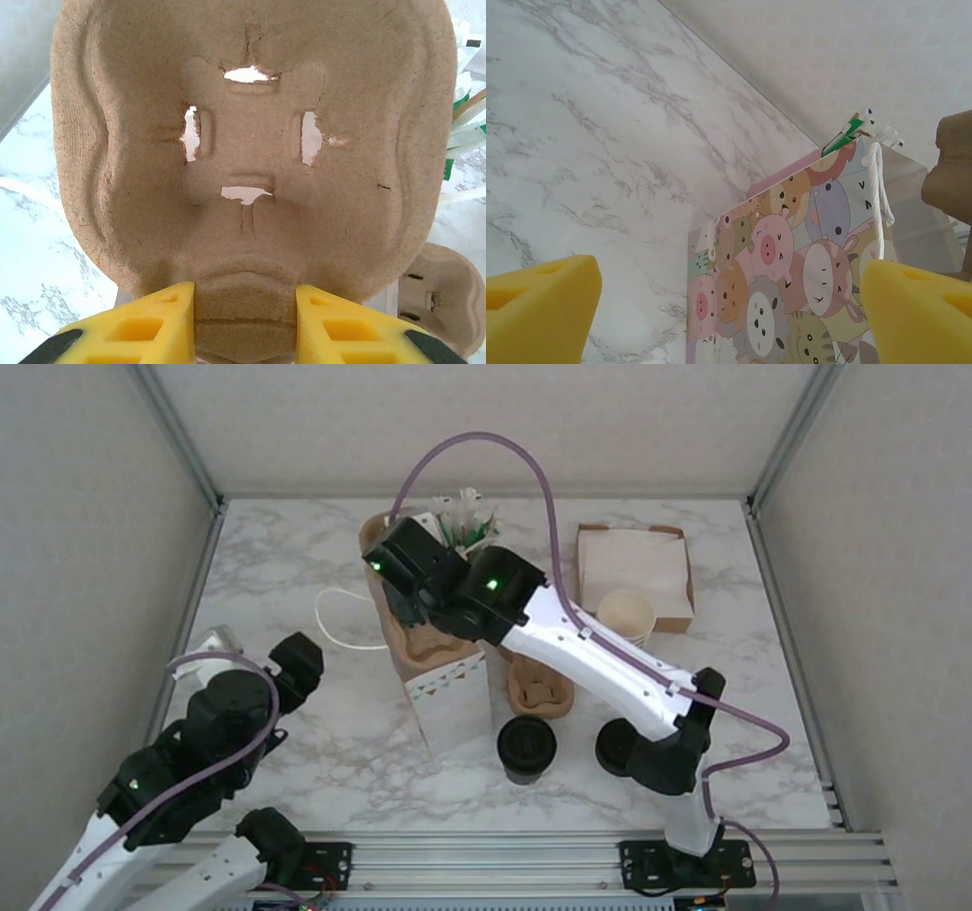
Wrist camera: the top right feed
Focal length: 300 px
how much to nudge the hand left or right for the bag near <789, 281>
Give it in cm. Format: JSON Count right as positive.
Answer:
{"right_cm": 4.8}
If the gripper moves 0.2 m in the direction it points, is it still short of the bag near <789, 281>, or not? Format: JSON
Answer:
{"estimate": false}
